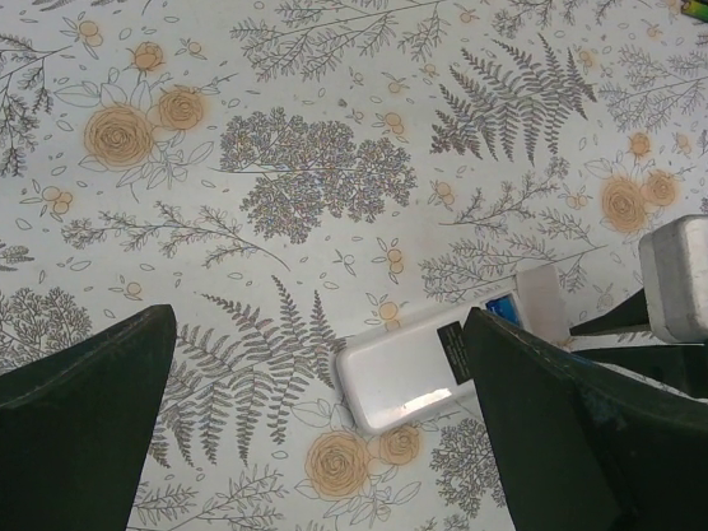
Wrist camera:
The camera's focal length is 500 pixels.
Tell me the distance from the camera to the spot at [238, 154]. 311 mm
what is distance of the spot at [150, 248] to the camera 287 mm
Quick one: depth of the spot at [529, 439]? 108 mm
By what amount is the spot at [40, 116] deeper than the spot at [35, 481]? 202 mm
So how far away from us is the spot at [362, 7] in this picture? 353 mm
Roughly how far is the spot at [35, 481] from the spot at [150, 248] in the actual scene? 225 mm
Estimate depth: the spot at [311, 110]. 330 mm
